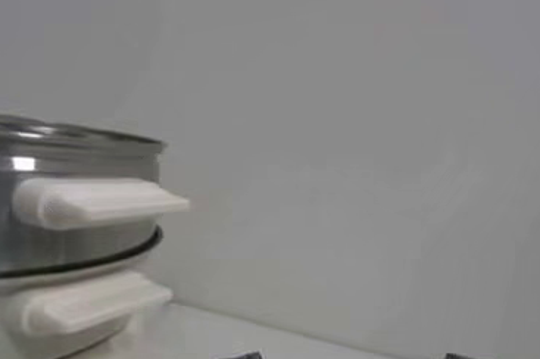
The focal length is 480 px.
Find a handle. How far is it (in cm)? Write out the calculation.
Position in the image: (56, 202)
Endpoints: (13, 204), (189, 204)
Apparent size = 189 - 13 = 176 px
True size ≈ 9.2 cm
Depth = focal length × true size / apparent size = 480 × 9.2 / 176 = 25.1 cm
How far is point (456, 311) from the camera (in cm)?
55.3
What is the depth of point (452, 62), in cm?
51.2
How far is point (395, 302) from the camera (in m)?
0.572
